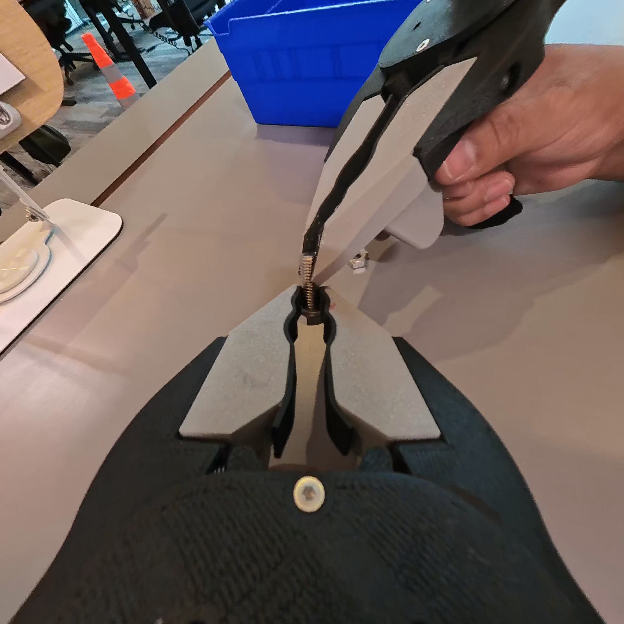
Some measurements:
Is it the case that the surface at (180, 318) lies farther from the camera than the surface at (191, 395)? Answer yes or no.
Yes.
Which one's nearer, the surface at (576, 169) or the surface at (367, 605)?
The surface at (367, 605).
Check if the surface at (404, 86) is closer to camera than the surface at (11, 349). Answer yes or no.
Yes.
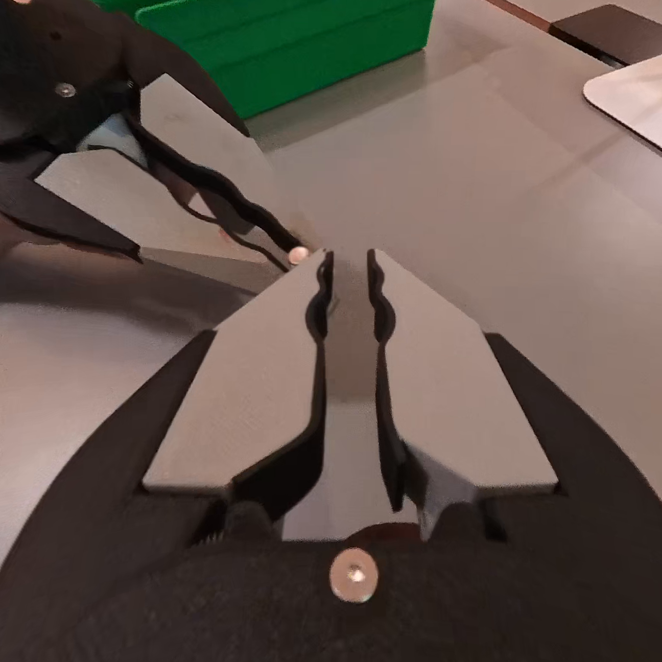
Is it the case that the surface at (527, 405) lies farther from the camera than the surface at (660, 349)? Answer yes or no.
No.
Which one's nearer, the surface at (622, 70) or the surface at (610, 299)?
The surface at (610, 299).
Check if the surface at (506, 226) is closer to camera than the surface at (418, 370). Answer yes or no.
No.
